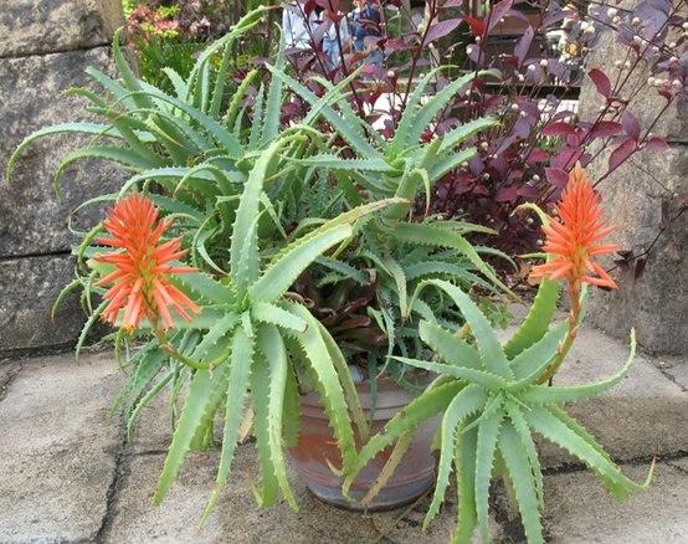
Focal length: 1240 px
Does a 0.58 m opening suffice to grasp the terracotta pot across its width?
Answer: Yes
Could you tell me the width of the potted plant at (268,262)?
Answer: 0.96 m
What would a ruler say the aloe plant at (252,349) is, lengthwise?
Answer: 0.63 m.
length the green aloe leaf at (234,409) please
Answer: My estimate is 0.31 m.
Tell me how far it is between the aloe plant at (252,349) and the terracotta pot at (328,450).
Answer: roughly 0.40 m
